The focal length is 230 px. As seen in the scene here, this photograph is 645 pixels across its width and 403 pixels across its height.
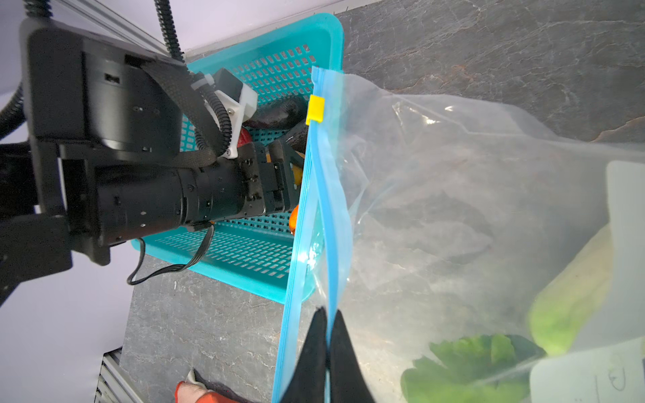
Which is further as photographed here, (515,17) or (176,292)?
(176,292)

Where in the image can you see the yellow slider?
(314, 109)

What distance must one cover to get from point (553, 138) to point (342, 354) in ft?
0.87

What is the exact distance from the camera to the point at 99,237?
137 mm

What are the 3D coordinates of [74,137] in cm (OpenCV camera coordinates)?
(-13.5, -2.8, 12.1)

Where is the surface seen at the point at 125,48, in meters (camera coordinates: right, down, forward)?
(-0.104, -0.070, 0.116)

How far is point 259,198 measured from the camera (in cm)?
21.2

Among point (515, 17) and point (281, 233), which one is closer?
point (515, 17)

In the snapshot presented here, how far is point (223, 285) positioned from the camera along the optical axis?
0.39 meters

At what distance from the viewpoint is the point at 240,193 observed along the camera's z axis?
0.712 feet

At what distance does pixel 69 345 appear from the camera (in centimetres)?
50.2

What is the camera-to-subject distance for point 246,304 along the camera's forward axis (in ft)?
1.19

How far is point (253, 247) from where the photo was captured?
1.030ft

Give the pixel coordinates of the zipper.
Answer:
[330,195]

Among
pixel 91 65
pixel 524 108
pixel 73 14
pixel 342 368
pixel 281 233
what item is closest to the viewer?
pixel 342 368

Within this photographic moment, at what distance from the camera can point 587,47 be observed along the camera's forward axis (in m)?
0.20

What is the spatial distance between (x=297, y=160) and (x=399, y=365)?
23.9 centimetres

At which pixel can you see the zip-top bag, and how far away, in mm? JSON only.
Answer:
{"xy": [454, 209], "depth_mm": 240}

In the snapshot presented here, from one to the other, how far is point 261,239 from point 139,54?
0.26 meters

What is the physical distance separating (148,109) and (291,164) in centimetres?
14.0
